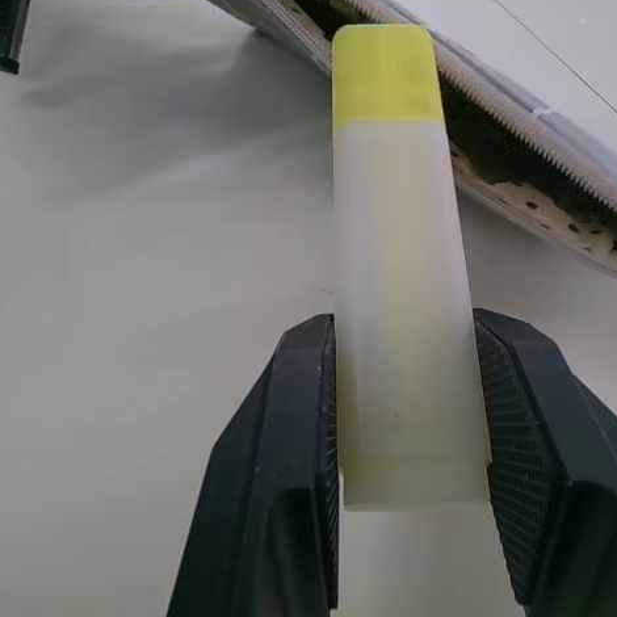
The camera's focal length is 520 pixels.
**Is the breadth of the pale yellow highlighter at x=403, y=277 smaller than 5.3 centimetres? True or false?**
true

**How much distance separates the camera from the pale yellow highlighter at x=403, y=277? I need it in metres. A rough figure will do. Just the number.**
0.09

